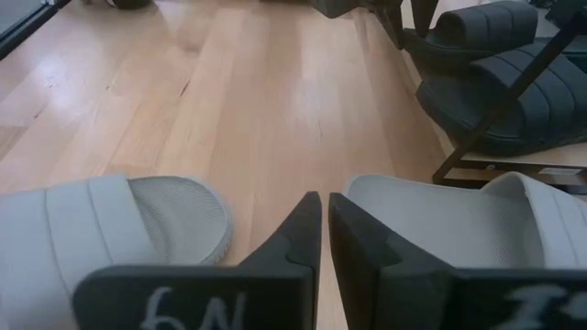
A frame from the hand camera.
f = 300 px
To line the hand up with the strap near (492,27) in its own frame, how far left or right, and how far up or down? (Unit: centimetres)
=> 18.5 cm right, 7.9 cm up
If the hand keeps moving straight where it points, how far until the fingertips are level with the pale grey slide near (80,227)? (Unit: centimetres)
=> ~5.7 cm
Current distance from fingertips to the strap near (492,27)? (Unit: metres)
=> ~0.300 m
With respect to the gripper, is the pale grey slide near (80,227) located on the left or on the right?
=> Left
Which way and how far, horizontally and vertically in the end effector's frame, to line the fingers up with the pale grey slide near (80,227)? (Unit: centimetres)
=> 13.8 cm left, 4.3 cm down
